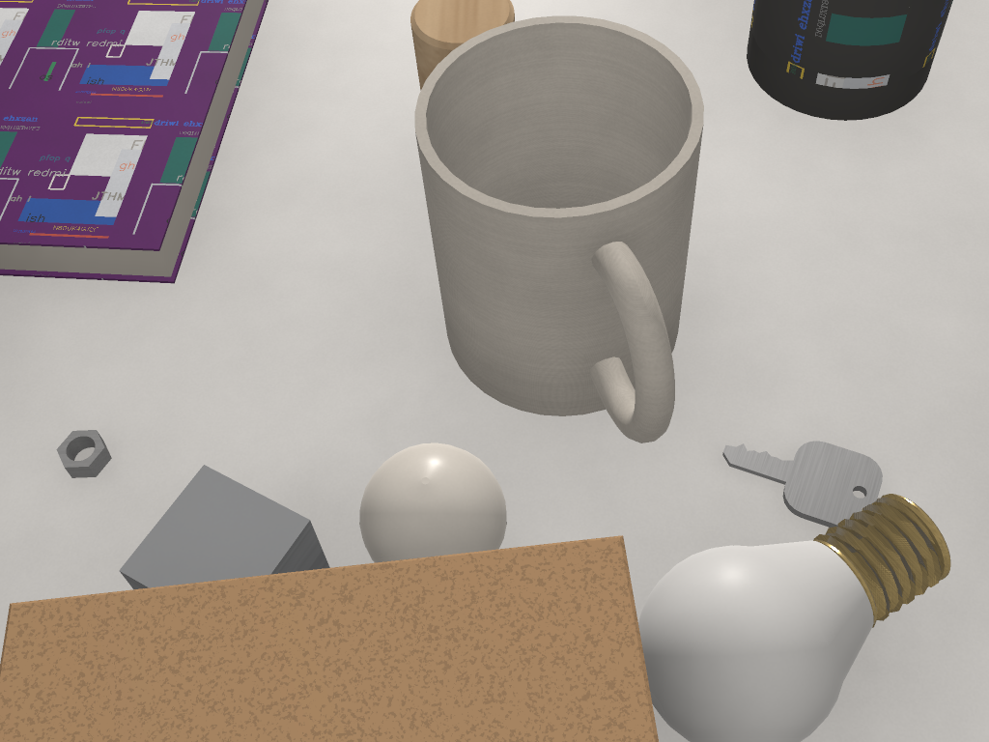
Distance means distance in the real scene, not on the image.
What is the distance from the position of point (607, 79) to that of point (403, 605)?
173 millimetres

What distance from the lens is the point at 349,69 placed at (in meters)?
0.446

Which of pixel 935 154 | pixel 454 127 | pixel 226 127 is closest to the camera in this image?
pixel 454 127

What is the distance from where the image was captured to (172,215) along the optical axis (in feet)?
1.275

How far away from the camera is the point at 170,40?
435mm

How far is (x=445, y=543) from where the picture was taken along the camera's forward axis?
29.2 cm

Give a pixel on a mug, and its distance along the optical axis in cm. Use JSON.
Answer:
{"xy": [549, 266], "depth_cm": 29.2}

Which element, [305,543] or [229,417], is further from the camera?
[229,417]

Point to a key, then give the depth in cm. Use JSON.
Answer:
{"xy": [815, 479], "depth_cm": 33.0}

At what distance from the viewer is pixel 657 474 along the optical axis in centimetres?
33.7

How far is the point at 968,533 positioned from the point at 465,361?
153mm

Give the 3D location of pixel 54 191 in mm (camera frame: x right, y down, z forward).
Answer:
(-150, -61, 393)

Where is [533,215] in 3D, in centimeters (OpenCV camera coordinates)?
(0.9, -3.7, 27.8)

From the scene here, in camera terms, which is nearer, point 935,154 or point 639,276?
point 639,276

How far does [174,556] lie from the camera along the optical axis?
0.292m

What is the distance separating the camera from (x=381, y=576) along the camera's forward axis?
23.0 cm

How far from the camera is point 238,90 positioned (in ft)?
1.451

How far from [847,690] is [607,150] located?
0.170 metres

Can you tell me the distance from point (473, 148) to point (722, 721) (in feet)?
0.580
